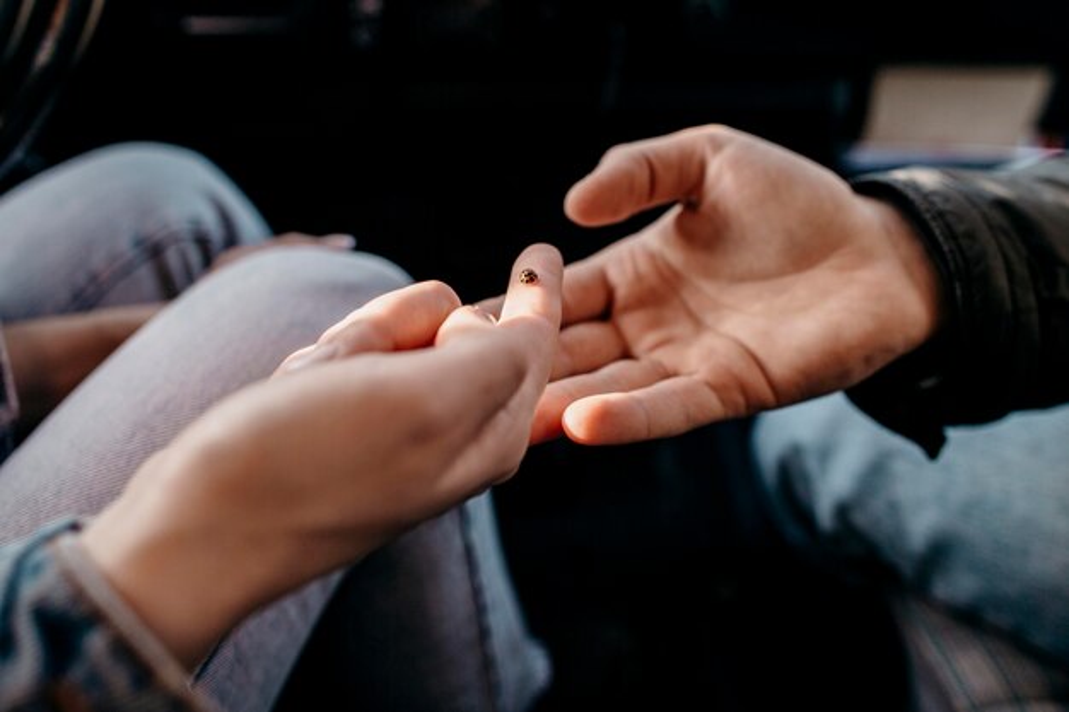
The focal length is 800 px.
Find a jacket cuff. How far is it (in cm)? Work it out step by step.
Location: (970, 313)
Opposite edges: (933, 456), (960, 180)
Apparent span = √((960 − 933)² + (456 − 180)²) = 277 px
Real span ≈ 13.0 cm
Depth = focal length × real span ÷ apparent span = 800 × 13.0 ÷ 277 = 37.5 cm
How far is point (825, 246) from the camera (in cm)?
38.8
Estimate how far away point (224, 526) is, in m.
0.198
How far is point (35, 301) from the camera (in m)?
0.432
